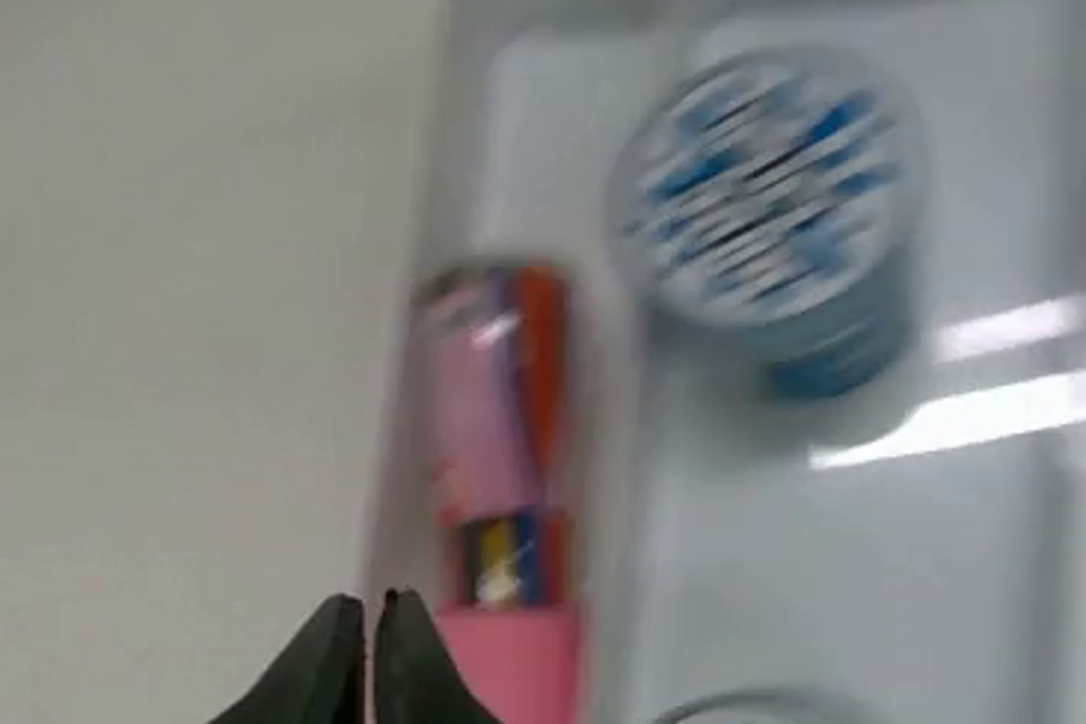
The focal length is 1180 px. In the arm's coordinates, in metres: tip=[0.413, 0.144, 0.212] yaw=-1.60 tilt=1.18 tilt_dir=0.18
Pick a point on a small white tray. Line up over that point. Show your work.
Small white tray: pixel (1066, 547)
Where the gripper would land: (709, 694)
Error right in the picture ≈ 0.087 m
Error up in the picture ≈ 0.031 m
Picture right, in the arm's axes = (cos(yaw), sin(yaw)) = (cos(-1.60), sin(-1.60)) = (-0.029, -1.000)
Picture up, in the arm's axes = (-sin(yaw), cos(yaw)) = (1.000, -0.029)
Move = error right × picture right + error up × picture up = 0.087 × (-0.029, -1.000) + 0.031 × (1.000, -0.029) = (0.028, -0.088) m
Target = tip + move = (0.413, 0.144) + (0.028, -0.088) = (0.441, 0.056) m
Distance to move = √(0.028² + (-0.088)²) = 0.092 m
Lined up already (within 0.02 m)? 0.092 ≥ 0.02, so no
